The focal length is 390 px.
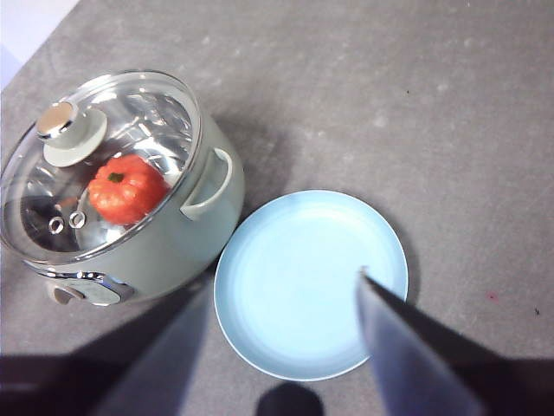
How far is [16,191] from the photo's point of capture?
16.49 inches

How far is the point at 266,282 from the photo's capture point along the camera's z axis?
0.426 metres

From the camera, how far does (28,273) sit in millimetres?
533

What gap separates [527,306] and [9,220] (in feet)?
1.653

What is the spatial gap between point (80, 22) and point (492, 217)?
0.885 m

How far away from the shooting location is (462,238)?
393 mm

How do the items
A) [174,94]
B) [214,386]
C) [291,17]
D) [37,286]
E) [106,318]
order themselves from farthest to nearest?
[291,17] → [37,286] → [106,318] → [174,94] → [214,386]

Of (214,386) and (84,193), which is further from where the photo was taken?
(84,193)

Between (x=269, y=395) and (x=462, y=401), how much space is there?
0.322 m

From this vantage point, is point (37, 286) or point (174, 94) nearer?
point (174, 94)

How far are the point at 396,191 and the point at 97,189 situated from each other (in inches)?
12.80

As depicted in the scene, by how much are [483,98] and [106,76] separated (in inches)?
17.23

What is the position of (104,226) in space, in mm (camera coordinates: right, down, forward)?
(-197, 22, 431)

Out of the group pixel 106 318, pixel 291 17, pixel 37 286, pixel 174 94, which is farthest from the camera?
pixel 291 17

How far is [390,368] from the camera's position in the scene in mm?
102

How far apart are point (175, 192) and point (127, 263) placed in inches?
3.11

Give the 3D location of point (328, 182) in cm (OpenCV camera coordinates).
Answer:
(5.4, -2.9, 47.0)

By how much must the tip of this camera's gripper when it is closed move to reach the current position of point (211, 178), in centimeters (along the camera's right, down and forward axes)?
(-7.0, -5.4, 24.6)

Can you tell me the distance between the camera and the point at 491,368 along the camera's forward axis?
6.4cm

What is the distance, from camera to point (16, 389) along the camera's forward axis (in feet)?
0.170

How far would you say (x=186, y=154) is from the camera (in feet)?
1.640

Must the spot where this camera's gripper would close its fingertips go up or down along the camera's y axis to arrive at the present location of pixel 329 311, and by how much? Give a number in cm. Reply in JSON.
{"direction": "down", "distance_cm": 7.9}

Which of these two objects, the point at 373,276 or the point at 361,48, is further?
the point at 361,48

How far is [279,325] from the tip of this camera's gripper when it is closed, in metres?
0.281

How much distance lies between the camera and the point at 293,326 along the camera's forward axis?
1.293 ft

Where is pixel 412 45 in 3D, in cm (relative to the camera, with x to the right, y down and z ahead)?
(17.5, -22.0, 53.4)

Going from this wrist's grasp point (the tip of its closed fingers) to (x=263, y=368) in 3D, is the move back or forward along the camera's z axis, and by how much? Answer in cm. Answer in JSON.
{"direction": "forward", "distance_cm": 23.4}
